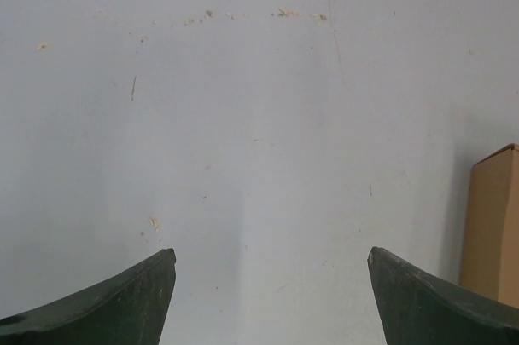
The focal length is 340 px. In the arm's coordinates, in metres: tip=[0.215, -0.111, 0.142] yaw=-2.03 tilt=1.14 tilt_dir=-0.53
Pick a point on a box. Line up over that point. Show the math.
Box: pixel (503, 268)
Spot straight below the gripper: (244, 272)
Offset right in the picture ≈ 0.187 m
Offset up in the picture ≈ -0.002 m
Picture right, in the arm's axes = (cos(yaw), sin(yaw)) = (cos(-2.03), sin(-2.03)) = (-0.443, -0.896)
Picture up, in the arm's axes = (-sin(yaw), cos(yaw)) = (0.896, -0.443)
Move = offset right × picture right + offset up × picture up = 0.187 × (-0.443, -0.896) + (-0.002) × (0.896, -0.443) = (-0.085, -0.167) m
Goal = tip + move = (0.215, -0.111) + (-0.085, -0.167) = (0.130, -0.278) m
Length of the move = √((-0.085)² + (-0.167)²) = 0.187 m
Lined up before moving (within 0.02 m)? 0.187 ≥ 0.02, so no
